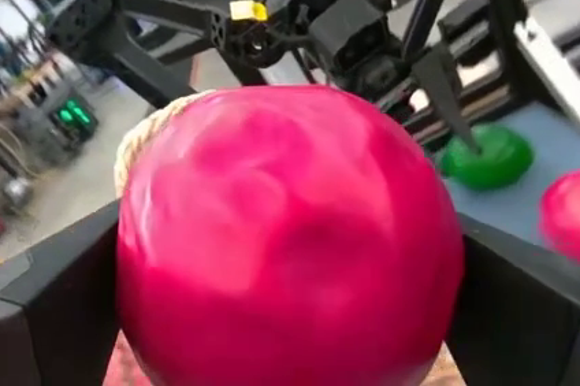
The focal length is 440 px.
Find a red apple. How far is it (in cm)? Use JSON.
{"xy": [289, 230], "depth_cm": 6.7}
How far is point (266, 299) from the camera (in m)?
0.066
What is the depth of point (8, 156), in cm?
457.5
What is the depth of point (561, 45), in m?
0.559
